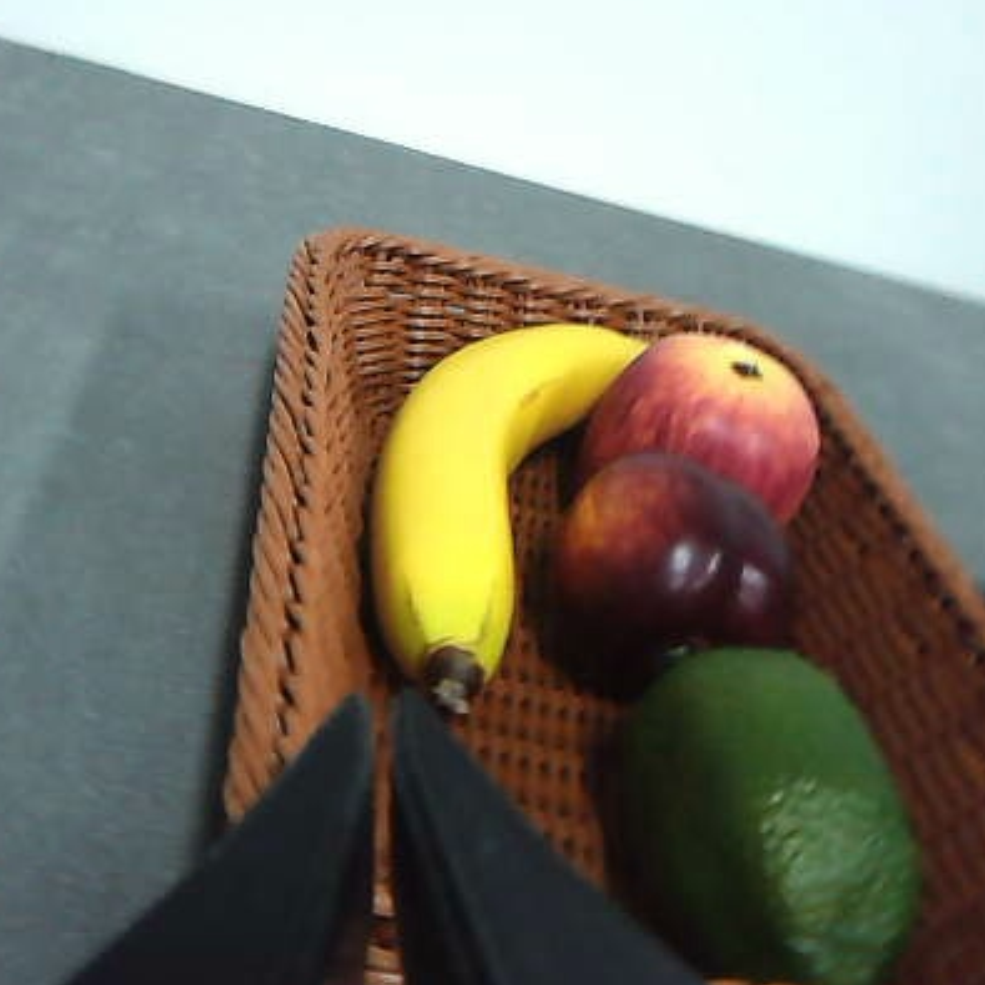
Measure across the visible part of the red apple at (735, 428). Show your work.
Actual size: about 6.8 cm
Edges: (598, 401), (821, 445)
Size in the image = sqrt((821 - 598)^2 + (445 - 401)^2) = 227 px
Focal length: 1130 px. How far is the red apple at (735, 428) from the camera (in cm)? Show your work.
Depth = focal length * actual size / size in the image = 1130 * 6.8 / 227 = 33.9 cm
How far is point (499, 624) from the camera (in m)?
0.27
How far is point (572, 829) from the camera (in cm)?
27.3
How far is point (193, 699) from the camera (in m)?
0.28
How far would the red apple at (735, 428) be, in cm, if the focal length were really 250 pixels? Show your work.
Depth = focal length * actual size / size in the image = 250 * 6.8 / 227 = 7.5 cm
